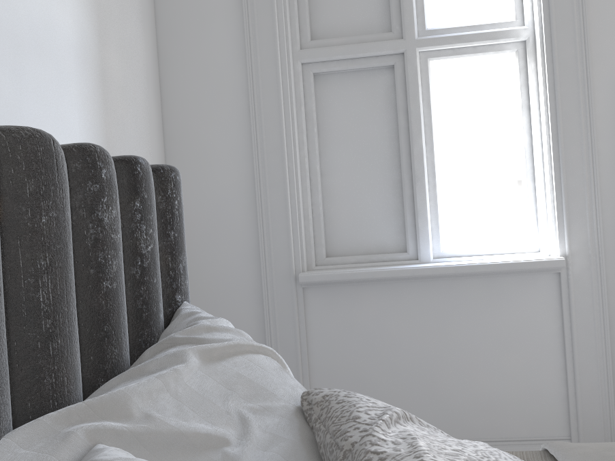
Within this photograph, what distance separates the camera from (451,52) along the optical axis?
2632mm

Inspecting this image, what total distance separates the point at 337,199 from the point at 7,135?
6.78 feet

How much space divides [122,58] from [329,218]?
1.10 meters

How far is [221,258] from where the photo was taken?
8.77ft

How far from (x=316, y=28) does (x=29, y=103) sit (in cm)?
147

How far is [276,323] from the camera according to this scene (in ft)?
8.60

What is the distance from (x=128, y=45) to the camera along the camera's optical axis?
2.39 m

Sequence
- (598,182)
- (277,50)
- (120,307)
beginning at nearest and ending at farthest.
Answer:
(120,307), (598,182), (277,50)

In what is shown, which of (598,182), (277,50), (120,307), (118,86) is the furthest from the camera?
(277,50)

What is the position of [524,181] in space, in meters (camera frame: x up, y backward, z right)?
(0.21, -2.60, 0.94)

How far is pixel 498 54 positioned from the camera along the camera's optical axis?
2.62 metres

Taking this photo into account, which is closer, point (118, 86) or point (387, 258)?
point (118, 86)

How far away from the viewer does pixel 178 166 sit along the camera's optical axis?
8.84 feet

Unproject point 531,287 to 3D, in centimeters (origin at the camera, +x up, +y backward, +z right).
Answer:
(-24, -251, 93)

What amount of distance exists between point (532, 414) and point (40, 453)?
89.2 inches

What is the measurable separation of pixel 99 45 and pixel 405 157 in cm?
132

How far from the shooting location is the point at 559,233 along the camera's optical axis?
8.12 ft

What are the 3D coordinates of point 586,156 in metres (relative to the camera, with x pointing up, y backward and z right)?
(0.30, -2.46, 1.14)

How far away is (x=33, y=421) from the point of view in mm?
726

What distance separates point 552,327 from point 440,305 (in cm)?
46

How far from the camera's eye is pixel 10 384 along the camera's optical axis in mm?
738

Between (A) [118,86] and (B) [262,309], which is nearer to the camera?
(A) [118,86]

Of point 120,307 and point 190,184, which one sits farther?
point 190,184
